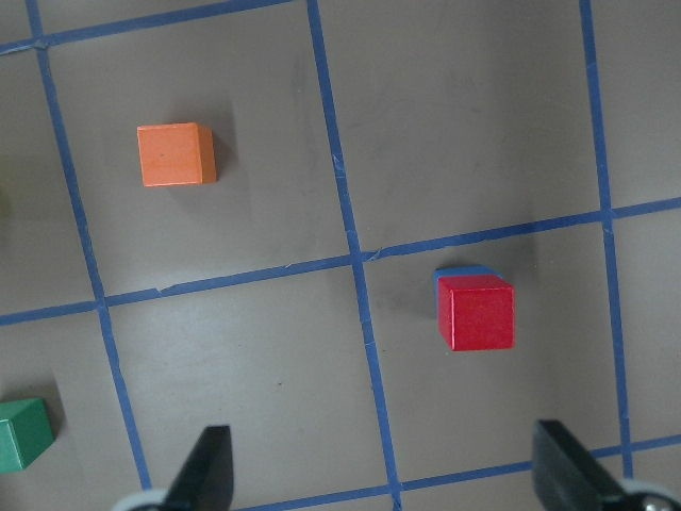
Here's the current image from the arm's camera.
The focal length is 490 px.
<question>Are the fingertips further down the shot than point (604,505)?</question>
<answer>no</answer>
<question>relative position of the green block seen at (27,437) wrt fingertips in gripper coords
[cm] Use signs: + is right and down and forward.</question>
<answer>[-30.4, 14.1, 27.8]</answer>
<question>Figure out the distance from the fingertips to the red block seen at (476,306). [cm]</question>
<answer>23.5</answer>
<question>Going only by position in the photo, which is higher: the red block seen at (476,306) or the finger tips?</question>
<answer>the red block seen at (476,306)</answer>
